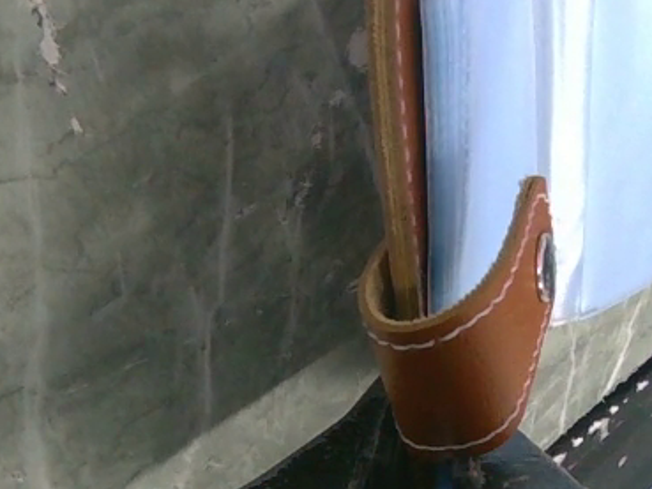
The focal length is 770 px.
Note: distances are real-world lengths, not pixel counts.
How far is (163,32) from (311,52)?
0.03 meters

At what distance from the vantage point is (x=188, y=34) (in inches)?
4.78

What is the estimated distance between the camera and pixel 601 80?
6.32 inches

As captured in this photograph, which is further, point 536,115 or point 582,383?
point 582,383

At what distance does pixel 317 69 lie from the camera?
135 mm

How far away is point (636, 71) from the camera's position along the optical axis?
16.7 cm

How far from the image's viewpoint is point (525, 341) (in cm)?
9.8

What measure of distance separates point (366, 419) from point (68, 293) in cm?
5.0

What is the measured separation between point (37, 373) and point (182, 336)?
0.02 meters

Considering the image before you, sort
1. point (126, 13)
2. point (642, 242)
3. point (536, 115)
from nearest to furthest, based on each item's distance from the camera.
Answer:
point (126, 13)
point (536, 115)
point (642, 242)

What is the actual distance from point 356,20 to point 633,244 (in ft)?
0.33

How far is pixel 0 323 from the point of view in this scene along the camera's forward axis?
0.399 ft

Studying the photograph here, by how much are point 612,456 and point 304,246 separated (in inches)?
6.14

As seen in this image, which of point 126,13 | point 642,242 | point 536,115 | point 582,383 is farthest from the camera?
point 582,383

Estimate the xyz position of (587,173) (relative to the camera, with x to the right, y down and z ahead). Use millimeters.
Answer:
(60, -17, 170)

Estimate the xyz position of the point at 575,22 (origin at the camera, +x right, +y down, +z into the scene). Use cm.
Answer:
(5.0, -4.5, 14.9)

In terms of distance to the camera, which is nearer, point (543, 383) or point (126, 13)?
point (126, 13)

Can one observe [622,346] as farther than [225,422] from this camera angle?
Yes

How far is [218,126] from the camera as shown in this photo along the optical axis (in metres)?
0.13

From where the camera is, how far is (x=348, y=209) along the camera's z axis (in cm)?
14.9

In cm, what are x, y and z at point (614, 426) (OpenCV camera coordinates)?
(9.4, 6.0, 23.5)

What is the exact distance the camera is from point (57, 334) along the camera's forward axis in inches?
4.98

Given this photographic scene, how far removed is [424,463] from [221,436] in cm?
5.5
